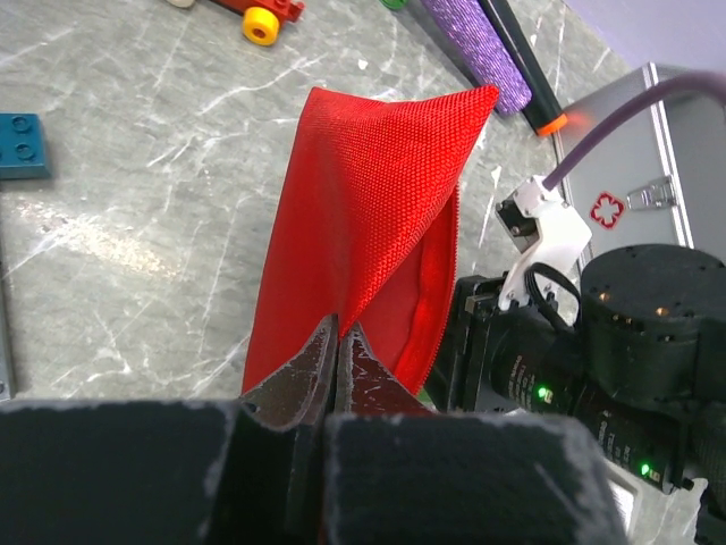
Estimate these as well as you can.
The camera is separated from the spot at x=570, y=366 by 10 inches.
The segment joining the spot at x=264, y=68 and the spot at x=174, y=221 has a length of 6 inches.
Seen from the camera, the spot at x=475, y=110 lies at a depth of 5 inches.
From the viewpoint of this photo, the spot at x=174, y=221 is 12 inches away.
